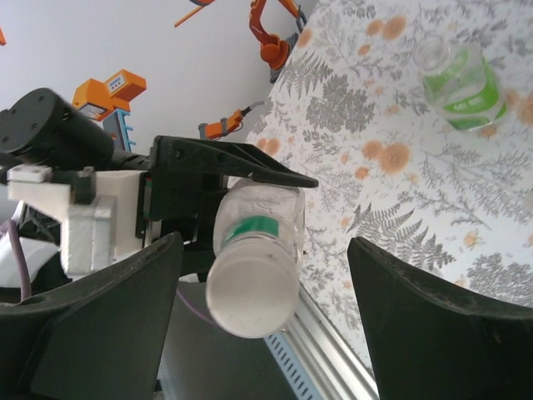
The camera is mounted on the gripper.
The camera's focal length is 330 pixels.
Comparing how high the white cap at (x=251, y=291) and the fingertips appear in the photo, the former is lower.
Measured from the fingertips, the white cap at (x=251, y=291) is 0.9 in away.
